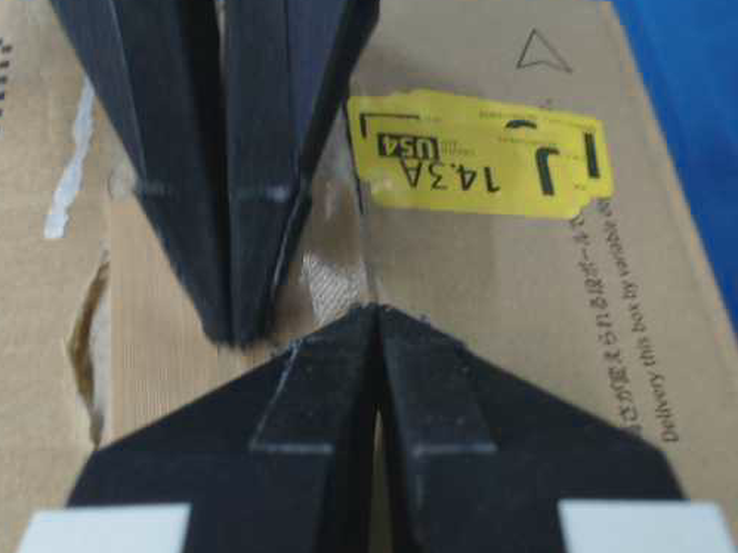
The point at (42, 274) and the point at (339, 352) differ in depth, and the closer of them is the point at (339, 352).
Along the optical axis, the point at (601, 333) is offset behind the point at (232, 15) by 5.1 centimeters.
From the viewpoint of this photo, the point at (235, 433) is 10.4 centimeters away.
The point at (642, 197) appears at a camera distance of 21.7 centimeters.
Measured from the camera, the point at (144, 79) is 14.7 centimeters away.
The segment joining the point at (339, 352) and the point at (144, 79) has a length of 5.2 centimeters.
